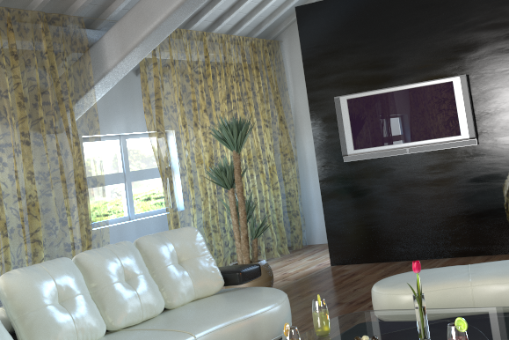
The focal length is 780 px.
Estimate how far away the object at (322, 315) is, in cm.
354.5
